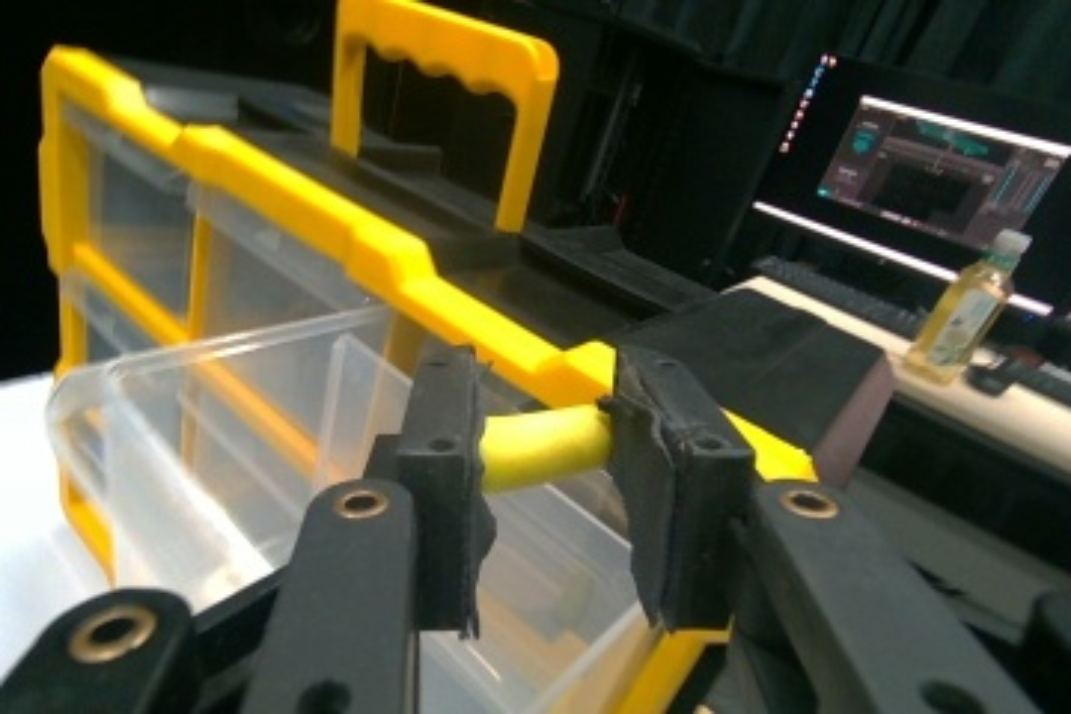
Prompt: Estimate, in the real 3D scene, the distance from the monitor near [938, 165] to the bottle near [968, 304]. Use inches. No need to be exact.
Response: roughly 19 inches

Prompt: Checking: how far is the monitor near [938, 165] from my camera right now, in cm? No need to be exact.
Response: 128 centimeters.

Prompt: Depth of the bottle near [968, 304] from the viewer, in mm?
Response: Somewhere near 959 millimeters.

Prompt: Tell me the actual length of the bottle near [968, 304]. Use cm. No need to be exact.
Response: It measures roughly 25 centimeters.

